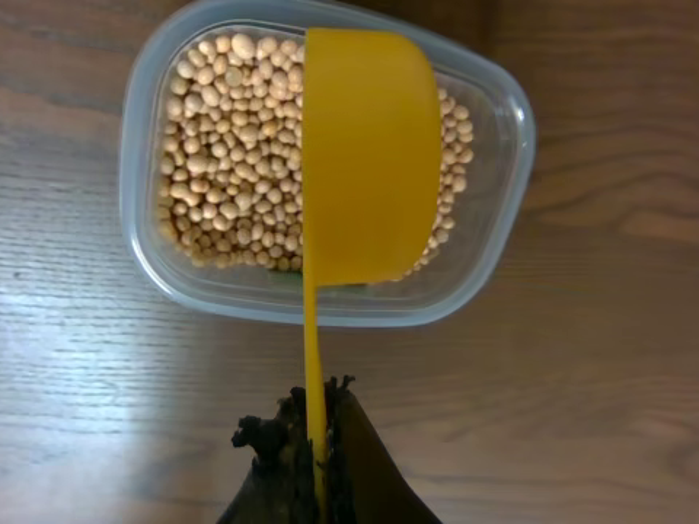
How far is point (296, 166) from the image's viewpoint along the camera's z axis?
0.631ft

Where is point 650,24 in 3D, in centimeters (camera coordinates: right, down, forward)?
(17.3, -13.8, 28.9)

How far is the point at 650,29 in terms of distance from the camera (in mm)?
290

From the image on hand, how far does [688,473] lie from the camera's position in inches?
20.22

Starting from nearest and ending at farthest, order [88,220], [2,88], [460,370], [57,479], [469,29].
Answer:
[2,88]
[88,220]
[469,29]
[57,479]
[460,370]

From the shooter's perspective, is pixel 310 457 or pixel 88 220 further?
pixel 88 220

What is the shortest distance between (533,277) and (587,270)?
45 mm

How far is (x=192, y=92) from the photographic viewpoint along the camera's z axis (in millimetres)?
171

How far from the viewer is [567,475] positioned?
444mm

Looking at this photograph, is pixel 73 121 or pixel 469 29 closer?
pixel 73 121

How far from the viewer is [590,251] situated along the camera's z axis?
0.344 meters

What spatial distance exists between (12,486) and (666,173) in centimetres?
46.6

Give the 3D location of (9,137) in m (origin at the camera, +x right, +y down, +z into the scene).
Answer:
(-0.152, -0.056, 0.196)

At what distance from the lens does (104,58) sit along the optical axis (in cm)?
19.7

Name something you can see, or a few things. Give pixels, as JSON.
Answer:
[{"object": "clear tub", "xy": [140, 219]}, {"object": "yellow scoop", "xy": [370, 160]}]

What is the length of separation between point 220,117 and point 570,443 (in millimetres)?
405

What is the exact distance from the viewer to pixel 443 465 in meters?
0.384

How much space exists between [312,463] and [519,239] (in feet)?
0.920
